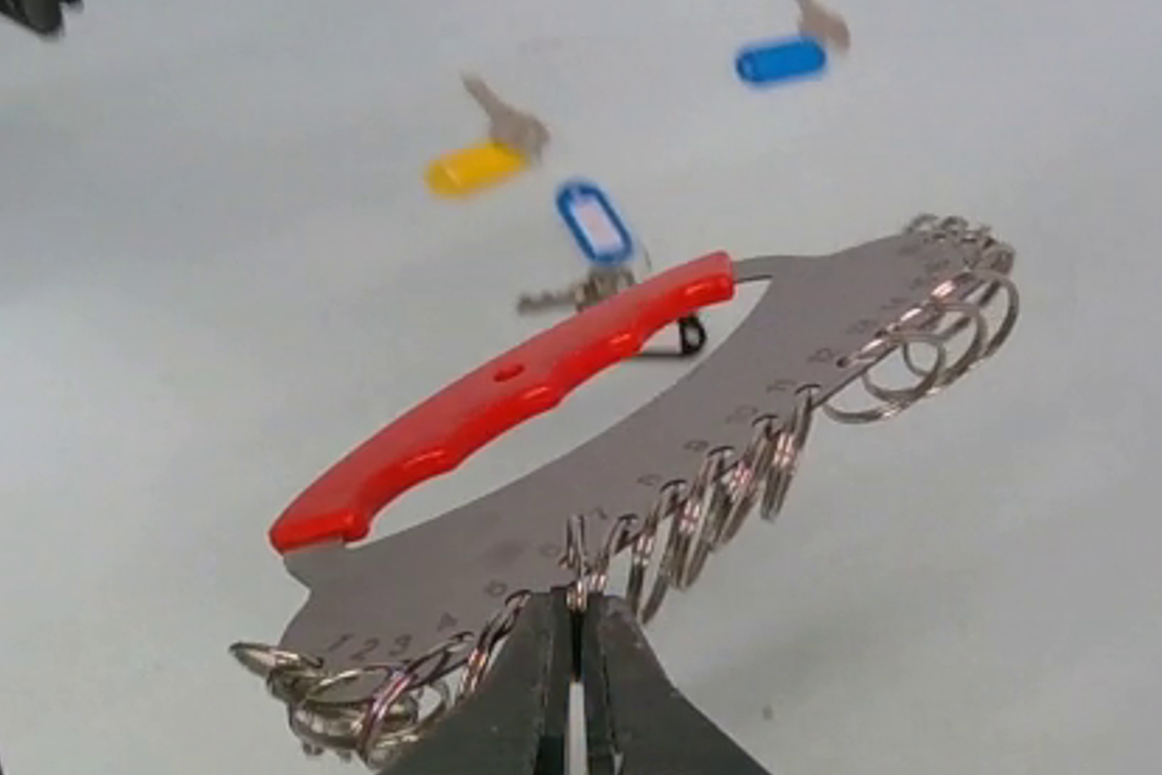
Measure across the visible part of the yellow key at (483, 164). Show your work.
Actual span ≈ 4.2 cm
Edge pixels: (427, 183), (515, 154)
Span in pixels = √((515 - 427)² + (183 - 154)²) = 93 px
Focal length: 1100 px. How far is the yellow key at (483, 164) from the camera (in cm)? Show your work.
Depth = focal length × actual span / span in pixels = 1100 × 4.2 / 93 = 49.7 cm
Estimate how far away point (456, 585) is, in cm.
16.1
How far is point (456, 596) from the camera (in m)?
0.158
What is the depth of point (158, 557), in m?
0.401
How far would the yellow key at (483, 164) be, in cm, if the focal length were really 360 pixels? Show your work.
Depth = focal length × actual span / span in pixels = 360 × 4.2 / 93 = 16.3 cm
